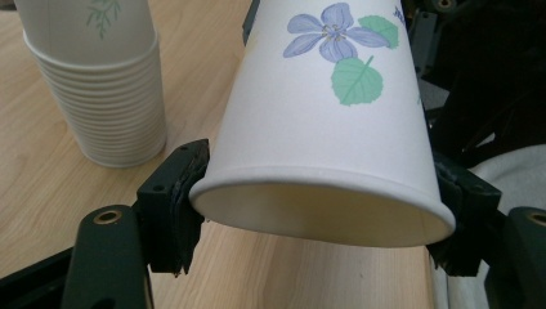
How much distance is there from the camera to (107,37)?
0.494 ft

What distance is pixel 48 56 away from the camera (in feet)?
0.504

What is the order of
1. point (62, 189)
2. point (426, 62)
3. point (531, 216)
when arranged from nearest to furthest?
1. point (531, 216)
2. point (426, 62)
3. point (62, 189)

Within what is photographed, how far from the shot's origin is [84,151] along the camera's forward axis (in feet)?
0.743

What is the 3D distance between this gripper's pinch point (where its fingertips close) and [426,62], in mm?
81

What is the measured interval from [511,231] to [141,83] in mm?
196

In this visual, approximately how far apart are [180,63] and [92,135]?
0.519ft

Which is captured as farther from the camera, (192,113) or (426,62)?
(192,113)

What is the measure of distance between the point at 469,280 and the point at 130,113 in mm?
297

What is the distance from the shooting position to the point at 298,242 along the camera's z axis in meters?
0.229

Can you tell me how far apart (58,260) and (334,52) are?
0.261ft

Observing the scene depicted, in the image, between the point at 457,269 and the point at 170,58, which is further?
the point at 170,58

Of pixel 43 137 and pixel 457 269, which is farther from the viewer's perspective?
pixel 43 137

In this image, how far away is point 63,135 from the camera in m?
0.238

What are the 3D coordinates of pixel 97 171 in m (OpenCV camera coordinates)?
(-0.144, 0.014, 0.227)

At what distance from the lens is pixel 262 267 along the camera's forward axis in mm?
212

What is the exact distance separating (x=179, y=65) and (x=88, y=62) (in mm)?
178

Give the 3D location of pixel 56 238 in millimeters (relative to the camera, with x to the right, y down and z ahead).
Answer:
(-150, 58, 191)

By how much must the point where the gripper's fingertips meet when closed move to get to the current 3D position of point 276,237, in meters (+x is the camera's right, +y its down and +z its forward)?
(-0.007, 0.060, 0.114)

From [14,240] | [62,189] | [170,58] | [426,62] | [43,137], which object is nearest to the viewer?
[426,62]

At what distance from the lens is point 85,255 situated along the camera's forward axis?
0.179 feet

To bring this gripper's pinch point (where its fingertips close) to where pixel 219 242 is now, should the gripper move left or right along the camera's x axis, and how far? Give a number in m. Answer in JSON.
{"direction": "left", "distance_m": 0.051}

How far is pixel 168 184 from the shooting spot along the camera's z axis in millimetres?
72

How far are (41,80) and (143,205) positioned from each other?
0.289 metres

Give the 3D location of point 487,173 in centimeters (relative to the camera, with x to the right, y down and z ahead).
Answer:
(20.9, 1.8, 27.0)

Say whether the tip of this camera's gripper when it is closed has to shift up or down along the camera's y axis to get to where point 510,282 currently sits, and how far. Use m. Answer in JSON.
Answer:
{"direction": "down", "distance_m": 0.021}

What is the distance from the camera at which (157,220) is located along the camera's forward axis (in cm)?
7.0
